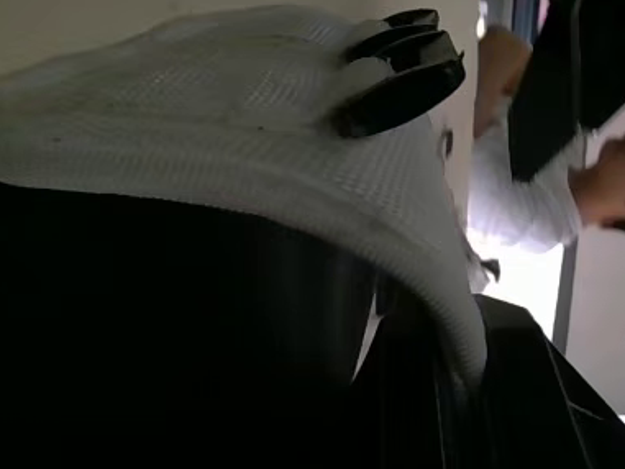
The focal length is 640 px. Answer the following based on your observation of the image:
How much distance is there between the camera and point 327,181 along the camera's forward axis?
0.069 m

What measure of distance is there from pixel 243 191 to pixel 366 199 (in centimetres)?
1.3

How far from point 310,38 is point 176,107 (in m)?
0.037

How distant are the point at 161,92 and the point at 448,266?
4.4cm

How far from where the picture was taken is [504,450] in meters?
0.060

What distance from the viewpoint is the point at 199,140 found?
74mm

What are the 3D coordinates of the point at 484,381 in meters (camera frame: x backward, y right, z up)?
(-0.066, 0.018, -0.016)

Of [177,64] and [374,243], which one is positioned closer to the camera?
[374,243]

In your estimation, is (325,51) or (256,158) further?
(325,51)

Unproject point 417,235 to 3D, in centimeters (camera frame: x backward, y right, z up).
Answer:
(-7.0, 1.2, 0.0)

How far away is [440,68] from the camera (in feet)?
0.266

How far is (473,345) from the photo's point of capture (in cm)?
6.7

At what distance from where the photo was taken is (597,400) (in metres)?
0.063

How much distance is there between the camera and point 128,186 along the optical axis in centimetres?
7.4

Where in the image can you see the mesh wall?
(181, 120)

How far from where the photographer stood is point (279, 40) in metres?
0.106
